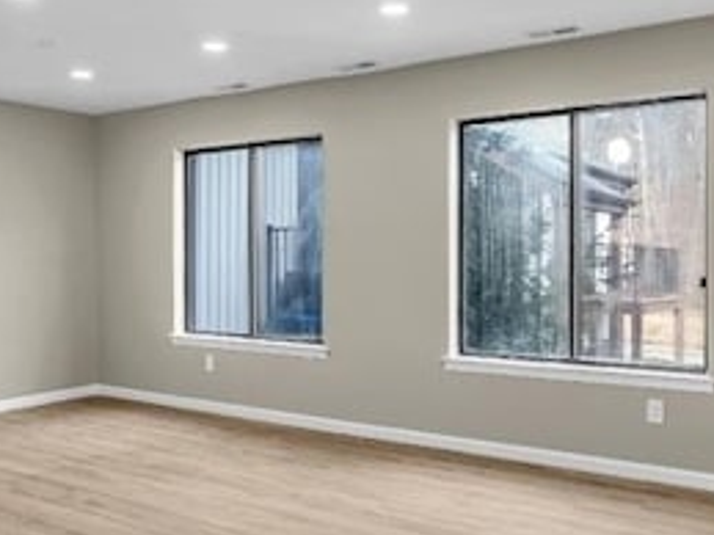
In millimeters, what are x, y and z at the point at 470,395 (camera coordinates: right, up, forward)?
(731, -842, 5681)

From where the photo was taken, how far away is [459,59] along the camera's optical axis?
226 inches

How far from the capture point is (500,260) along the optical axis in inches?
226

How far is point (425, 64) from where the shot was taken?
5.90m

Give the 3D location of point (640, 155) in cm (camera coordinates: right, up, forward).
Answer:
(169, 67, 522)

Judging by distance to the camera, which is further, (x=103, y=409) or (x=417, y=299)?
(x=103, y=409)

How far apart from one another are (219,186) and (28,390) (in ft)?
7.84

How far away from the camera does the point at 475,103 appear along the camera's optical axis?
18.6 feet

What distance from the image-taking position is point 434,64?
5859mm

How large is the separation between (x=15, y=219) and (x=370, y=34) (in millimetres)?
3669

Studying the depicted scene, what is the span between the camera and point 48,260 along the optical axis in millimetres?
7341

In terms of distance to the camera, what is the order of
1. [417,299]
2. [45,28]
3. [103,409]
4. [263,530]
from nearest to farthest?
[263,530]
[45,28]
[417,299]
[103,409]

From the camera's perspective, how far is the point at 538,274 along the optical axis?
5.58 metres

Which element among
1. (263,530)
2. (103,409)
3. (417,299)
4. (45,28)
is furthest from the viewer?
(103,409)

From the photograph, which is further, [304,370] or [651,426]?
[304,370]

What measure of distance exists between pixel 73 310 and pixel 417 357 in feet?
11.2

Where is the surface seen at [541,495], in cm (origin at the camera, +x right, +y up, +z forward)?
(99, -123, 471)

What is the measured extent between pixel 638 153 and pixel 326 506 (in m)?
2.78

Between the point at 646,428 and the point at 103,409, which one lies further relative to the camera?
the point at 103,409

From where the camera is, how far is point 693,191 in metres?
5.02

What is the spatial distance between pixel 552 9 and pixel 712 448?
2549 millimetres

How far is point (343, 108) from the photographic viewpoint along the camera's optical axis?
6.30 metres

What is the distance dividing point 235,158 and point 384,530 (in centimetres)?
400
